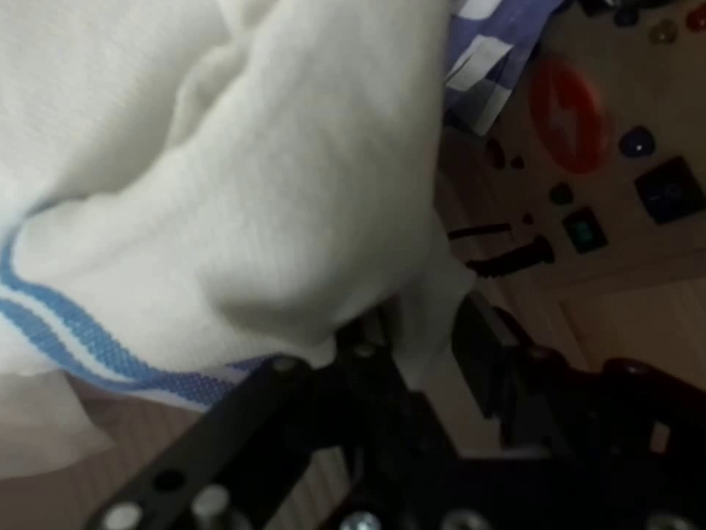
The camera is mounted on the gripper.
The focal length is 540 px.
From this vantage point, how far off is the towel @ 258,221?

Somewhere near 11.7 centimeters.

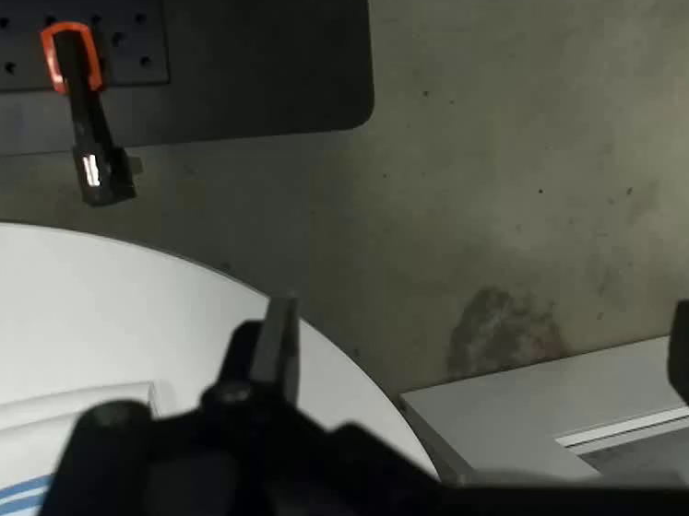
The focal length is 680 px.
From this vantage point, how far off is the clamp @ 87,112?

Somewhere near 44.4 centimeters.

